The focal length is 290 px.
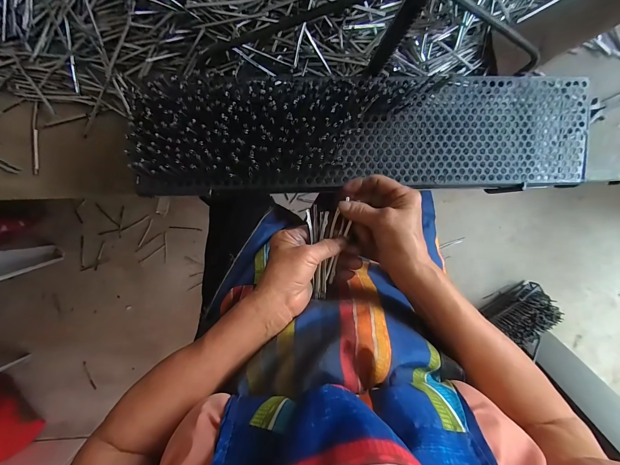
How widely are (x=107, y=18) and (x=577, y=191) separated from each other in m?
1.336

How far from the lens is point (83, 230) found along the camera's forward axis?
2.964 ft

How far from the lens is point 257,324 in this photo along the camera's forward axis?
0.296 meters

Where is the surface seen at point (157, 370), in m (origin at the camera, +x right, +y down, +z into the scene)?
(-0.155, 0.140, 0.295)

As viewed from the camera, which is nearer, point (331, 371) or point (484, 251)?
point (331, 371)

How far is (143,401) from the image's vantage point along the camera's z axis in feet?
0.906

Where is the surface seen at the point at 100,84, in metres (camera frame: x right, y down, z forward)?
(-0.310, -0.220, 0.431)

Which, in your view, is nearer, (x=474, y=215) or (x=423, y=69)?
(x=423, y=69)

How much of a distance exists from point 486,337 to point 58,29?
2.218 feet

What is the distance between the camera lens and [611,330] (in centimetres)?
107.3

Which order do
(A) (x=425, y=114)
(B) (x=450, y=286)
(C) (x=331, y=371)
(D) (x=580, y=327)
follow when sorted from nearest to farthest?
1. (C) (x=331, y=371)
2. (B) (x=450, y=286)
3. (A) (x=425, y=114)
4. (D) (x=580, y=327)

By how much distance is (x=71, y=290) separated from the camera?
36.19 inches

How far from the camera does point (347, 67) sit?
1.395ft

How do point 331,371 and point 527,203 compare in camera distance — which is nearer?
point 331,371

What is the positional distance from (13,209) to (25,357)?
46.3 cm

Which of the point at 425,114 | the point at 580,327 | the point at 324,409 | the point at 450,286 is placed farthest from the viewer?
the point at 580,327

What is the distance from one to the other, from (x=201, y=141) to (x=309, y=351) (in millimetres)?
255

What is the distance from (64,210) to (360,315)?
980mm

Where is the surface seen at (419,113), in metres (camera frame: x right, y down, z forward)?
(0.147, -0.158, 0.389)

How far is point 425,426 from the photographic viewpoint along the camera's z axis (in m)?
0.202

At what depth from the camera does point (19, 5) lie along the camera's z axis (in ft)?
1.337

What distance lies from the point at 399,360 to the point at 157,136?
34.8 cm

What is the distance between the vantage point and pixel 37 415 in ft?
2.910
